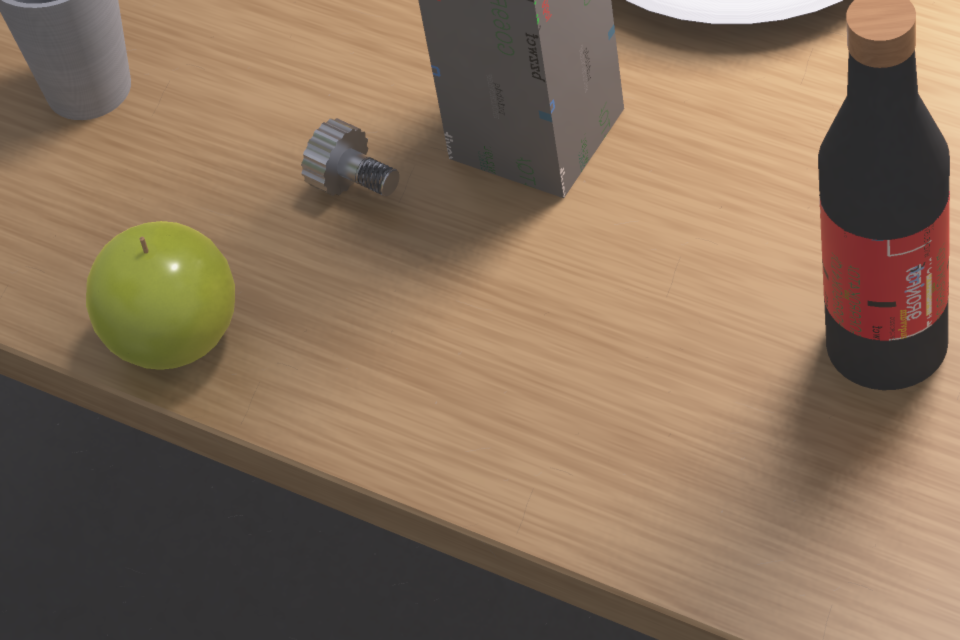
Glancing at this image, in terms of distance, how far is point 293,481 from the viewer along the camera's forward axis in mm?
1440

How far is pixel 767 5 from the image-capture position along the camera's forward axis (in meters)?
1.559

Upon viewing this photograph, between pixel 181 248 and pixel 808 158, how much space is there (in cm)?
33.3

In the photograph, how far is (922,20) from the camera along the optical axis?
1.559 m

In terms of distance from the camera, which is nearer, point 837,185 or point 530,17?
point 837,185

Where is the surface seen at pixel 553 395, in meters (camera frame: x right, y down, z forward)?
(0.037, 0.038, 1.432)

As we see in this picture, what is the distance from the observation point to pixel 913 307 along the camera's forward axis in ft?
4.465

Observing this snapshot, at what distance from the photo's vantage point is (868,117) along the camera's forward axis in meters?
1.278

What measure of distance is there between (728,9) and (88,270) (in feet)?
1.219

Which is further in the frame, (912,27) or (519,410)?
(519,410)

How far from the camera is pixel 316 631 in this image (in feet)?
8.088

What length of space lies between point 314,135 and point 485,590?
101.9 cm

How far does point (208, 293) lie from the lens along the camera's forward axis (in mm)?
1432

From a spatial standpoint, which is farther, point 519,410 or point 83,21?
point 83,21

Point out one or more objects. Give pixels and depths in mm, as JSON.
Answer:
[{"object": "bolt", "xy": [344, 161], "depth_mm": 1511}]

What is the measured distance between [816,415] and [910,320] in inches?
2.82

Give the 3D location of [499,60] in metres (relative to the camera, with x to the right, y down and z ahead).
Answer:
(0.010, -0.130, 1.447)

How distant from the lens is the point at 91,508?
8.449ft
